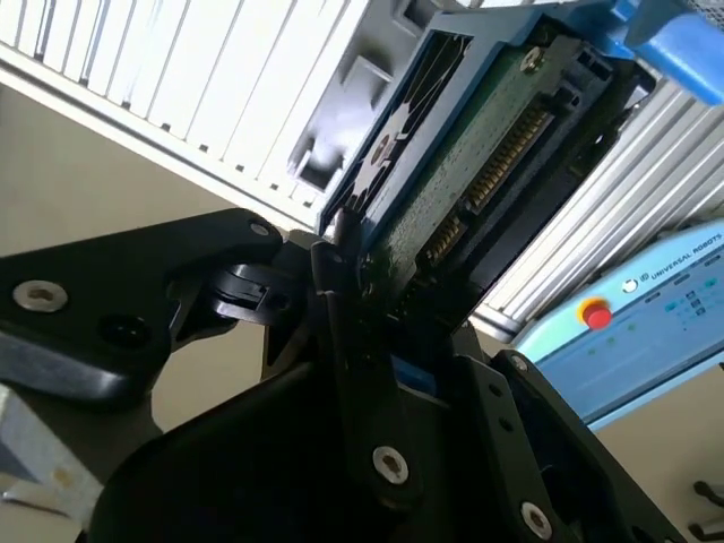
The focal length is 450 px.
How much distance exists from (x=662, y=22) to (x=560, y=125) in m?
0.022

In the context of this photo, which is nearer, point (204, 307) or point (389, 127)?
point (204, 307)

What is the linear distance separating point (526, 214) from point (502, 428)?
0.044m

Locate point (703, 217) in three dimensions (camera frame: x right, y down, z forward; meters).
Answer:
(0.391, -0.066, 0.508)

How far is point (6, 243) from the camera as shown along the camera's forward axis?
4.622 feet

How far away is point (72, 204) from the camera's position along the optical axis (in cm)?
134.2

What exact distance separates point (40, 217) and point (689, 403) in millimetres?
2500

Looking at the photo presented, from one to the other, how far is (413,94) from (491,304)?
0.448 metres

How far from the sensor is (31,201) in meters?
1.339

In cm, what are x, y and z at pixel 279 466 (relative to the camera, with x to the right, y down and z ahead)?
(-1.2, 2.7, 6.4)

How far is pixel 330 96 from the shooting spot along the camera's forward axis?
42.8 cm

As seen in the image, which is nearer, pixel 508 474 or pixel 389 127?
pixel 508 474

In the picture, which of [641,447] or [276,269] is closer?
[276,269]

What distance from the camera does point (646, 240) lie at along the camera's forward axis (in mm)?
520

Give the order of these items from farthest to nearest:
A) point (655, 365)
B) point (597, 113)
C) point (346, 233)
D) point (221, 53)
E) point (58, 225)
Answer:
point (58, 225) → point (655, 365) → point (221, 53) → point (346, 233) → point (597, 113)

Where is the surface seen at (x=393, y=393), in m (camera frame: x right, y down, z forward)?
(0.005, 0.021, 0.078)

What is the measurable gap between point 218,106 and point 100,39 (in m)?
0.115

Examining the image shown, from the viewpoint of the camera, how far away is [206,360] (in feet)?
5.250

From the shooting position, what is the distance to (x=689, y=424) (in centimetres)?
190.9

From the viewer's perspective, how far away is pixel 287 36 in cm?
40.5

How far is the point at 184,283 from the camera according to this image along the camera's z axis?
8.5 centimetres

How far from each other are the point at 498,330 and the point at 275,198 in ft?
1.080

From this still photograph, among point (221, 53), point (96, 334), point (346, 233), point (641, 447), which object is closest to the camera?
point (96, 334)
